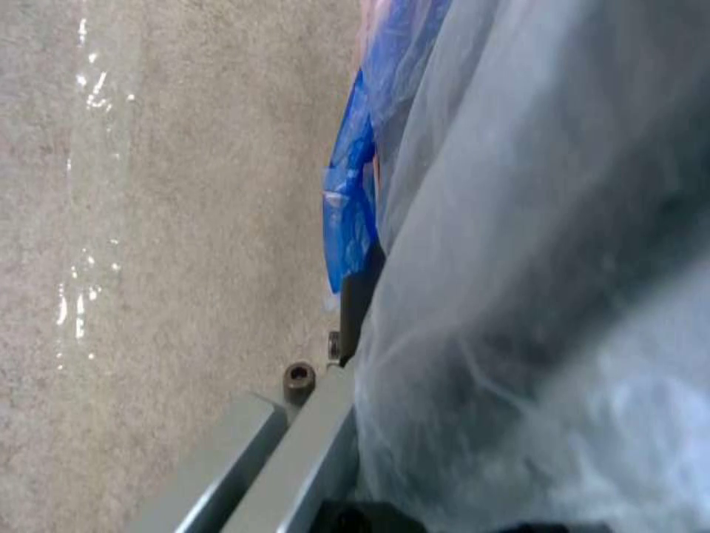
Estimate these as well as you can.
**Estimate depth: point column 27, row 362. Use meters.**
0.299

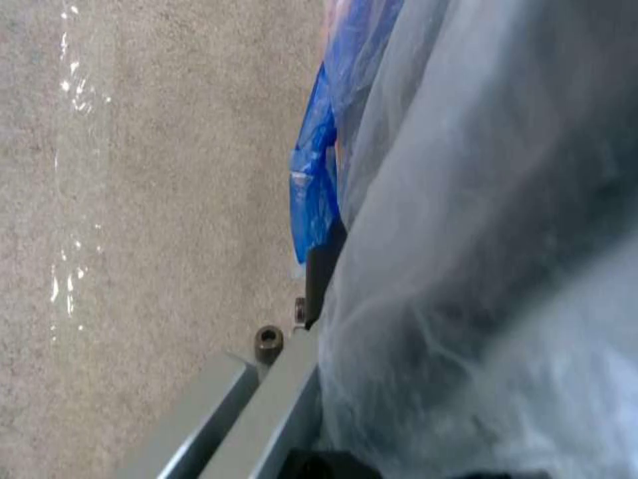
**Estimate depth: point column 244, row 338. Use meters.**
0.369

